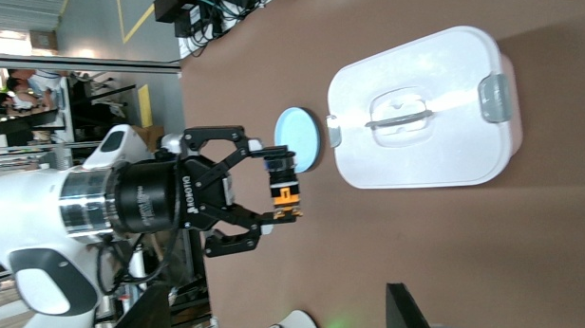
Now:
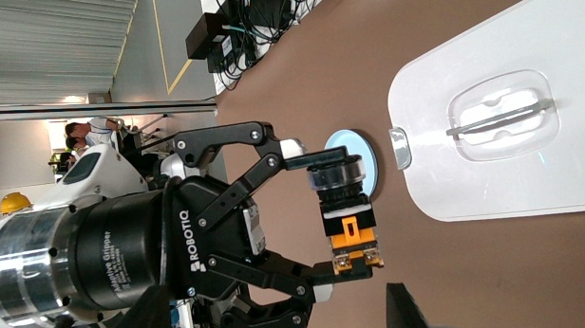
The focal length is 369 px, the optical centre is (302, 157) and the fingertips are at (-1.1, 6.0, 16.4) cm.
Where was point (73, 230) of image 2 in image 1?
[116, 183]
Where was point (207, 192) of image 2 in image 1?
[202, 166]
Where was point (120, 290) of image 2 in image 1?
[147, 220]
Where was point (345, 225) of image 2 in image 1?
[282, 192]
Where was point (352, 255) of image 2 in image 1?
[285, 209]
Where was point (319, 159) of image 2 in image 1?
[271, 153]
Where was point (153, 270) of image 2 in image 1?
[169, 210]
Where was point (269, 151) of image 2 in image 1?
[241, 145]
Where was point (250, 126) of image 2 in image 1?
[231, 130]
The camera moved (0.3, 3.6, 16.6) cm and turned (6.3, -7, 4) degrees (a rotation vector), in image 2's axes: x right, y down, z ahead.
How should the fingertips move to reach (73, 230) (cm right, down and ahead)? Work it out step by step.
In image 1: (116, 183)
Lens distortion: small
Without the rotation = (116, 183) rotated by (-6.3, 7, -4) degrees = (171, 233)
Parallax in x = 171 - 73 = 98 px
Pixels from centre = 171 - 302 = -131 px
Depth = (focal length * move right - pixels from centre * move ahead) / parallax = (369 * 0.3 - (-131) * 16.6) / 98 = (110.7 - (-2174.6)) / 98 = 2285.3 / 98 = 23.3 cm
Right of the camera: about -14.6 cm
Down from the camera: about 4.7 cm
Offset = (right, down, depth) - fingertips = (-14.6, 4.7, 23.3) - (-1.1, 6.0, 16.4) = (-13.5, -1.3, 6.9) cm
If I closed now, would that point be between the fingertips? no
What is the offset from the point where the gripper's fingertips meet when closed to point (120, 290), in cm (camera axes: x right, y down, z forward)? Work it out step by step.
In image 1: (147, 220)
Lens distortion: small
Without the rotation = (147, 220) rotated by (-6.3, 7, -4) degrees = (200, 268)
Parallax in x = 200 - 120 = 80 px
Pixels from centre = 200 - 302 = -102 px
Depth = (focal length * move right - pixels from centre * move ahead) / parallax = (369 * 0.3 - (-102) * 16.6) / 80 = (110.7 - (-1693.2)) / 80 = 1803.9 / 80 = 22.5 cm
Right of the camera: about -11.3 cm
Down from the camera: about 8.2 cm
Offset = (right, down, depth) - fingertips = (-11.3, 8.2, 22.5) - (-1.1, 6.0, 16.4) = (-10.2, 2.2, 6.1) cm
If I closed now, would that point be between the fingertips? no
